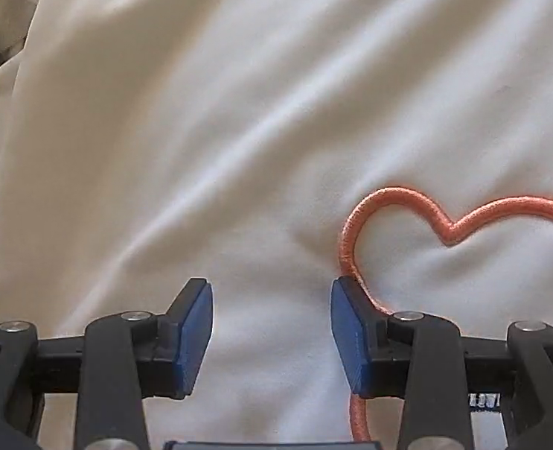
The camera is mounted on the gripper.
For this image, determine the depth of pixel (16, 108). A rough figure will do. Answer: roughly 22 cm
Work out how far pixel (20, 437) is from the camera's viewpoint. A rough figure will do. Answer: roughly 6 cm
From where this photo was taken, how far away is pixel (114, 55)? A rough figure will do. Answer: roughly 23 cm
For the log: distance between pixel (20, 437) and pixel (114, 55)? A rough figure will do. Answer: roughly 20 cm
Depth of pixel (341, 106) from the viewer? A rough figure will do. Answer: roughly 16 cm
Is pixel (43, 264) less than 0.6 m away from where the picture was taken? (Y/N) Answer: Y
